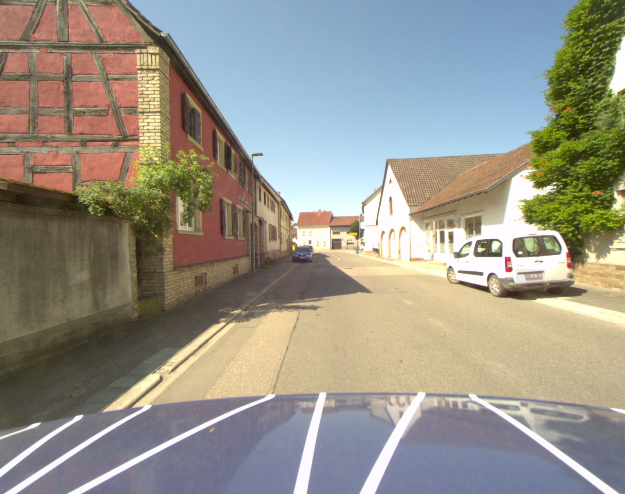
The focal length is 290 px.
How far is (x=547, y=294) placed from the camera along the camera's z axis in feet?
26.0

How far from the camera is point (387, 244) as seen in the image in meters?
32.1

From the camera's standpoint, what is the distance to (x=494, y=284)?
7.76 m

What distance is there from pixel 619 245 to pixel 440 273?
7.22 meters

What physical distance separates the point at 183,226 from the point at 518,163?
1568 centimetres

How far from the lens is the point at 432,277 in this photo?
13.3m

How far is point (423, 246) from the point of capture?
77.1 feet

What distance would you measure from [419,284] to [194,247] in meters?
8.25

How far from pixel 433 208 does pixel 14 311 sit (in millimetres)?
19466

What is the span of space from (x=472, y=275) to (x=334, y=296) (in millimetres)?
4390

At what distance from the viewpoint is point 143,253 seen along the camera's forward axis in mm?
6489

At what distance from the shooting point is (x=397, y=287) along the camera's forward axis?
10.6m

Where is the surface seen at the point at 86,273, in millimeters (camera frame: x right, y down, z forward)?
(-3606, 421, 4804)

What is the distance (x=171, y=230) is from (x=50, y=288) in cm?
345

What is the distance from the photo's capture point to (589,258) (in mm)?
8683

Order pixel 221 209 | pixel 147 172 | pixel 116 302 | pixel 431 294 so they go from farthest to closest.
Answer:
pixel 221 209 → pixel 431 294 → pixel 147 172 → pixel 116 302

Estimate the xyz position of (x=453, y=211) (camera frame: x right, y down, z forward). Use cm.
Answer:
(908, -226, 1845)

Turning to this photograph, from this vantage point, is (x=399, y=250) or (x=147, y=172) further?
(x=399, y=250)

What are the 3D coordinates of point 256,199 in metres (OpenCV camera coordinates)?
(-3.65, -3.08, 19.12)

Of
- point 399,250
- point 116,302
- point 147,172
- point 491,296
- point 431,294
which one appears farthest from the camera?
point 399,250

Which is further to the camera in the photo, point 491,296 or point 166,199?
point 491,296

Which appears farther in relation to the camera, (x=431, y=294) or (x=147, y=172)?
(x=431, y=294)

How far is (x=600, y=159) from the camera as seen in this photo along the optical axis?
7.95 metres
